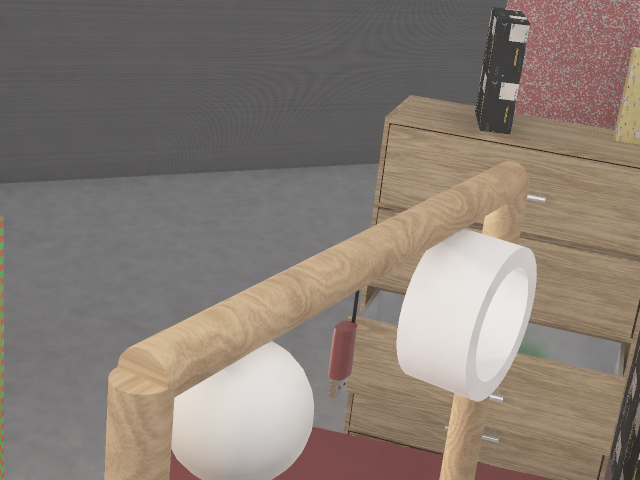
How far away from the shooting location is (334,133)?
4.446 m

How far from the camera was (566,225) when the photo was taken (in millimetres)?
1897

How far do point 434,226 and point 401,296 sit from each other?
151.0cm

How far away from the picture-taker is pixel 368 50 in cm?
437.4

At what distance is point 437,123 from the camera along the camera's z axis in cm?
194.3

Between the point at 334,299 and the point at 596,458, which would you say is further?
the point at 596,458

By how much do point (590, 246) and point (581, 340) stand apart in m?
0.224

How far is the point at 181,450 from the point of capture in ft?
1.562

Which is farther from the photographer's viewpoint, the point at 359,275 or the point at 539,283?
the point at 539,283

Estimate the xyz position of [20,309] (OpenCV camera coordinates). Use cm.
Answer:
(-83.2, 19.3, 291.0)

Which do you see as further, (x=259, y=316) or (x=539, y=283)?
(x=539, y=283)

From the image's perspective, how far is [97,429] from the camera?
2386 mm

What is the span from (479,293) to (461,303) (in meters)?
0.012

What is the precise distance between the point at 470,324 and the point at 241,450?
0.204 meters

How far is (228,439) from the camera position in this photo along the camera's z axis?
0.463m

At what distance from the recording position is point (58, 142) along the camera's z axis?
389.3 cm

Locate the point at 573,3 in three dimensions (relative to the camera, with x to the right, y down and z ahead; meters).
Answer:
(0.605, -0.564, 2.497)

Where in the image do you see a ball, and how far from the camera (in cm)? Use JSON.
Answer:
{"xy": [245, 418], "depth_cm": 46.3}
